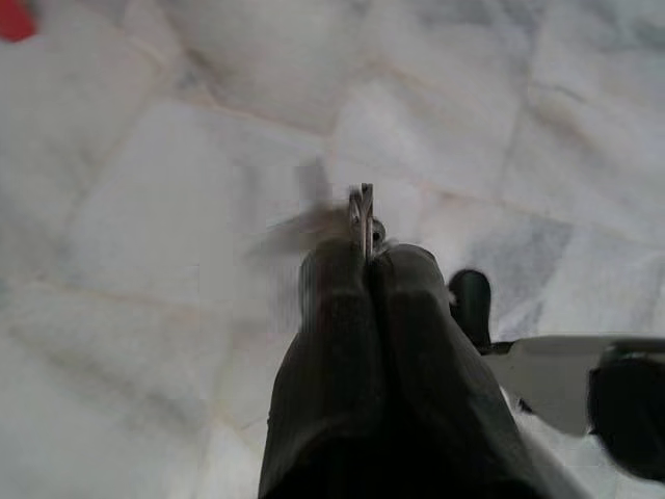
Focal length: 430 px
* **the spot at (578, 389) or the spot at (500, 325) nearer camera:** the spot at (578, 389)
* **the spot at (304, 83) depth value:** 617 mm
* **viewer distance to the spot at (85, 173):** 589 mm
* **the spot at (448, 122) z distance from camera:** 641 mm
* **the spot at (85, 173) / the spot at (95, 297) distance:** 175 mm
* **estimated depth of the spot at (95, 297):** 588 mm
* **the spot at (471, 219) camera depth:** 644 mm
